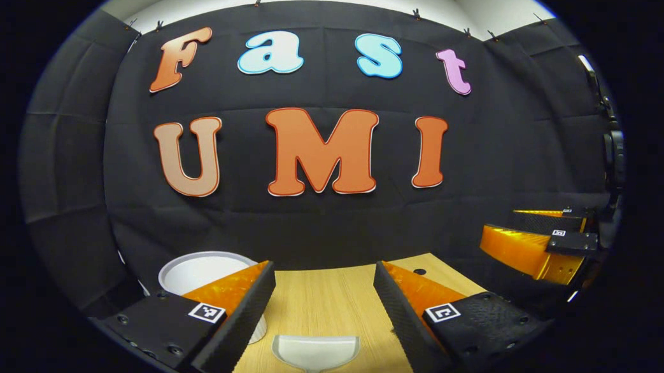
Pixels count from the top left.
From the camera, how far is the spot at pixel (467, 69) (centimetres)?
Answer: 47.9 cm.
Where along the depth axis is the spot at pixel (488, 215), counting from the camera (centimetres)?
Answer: 60.9 cm.
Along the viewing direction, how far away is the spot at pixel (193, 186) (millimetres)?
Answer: 429 mm.
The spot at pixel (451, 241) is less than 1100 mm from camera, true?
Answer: Yes.
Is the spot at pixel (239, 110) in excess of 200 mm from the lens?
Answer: Yes.
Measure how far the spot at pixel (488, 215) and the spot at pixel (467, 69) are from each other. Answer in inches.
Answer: 24.1 in.
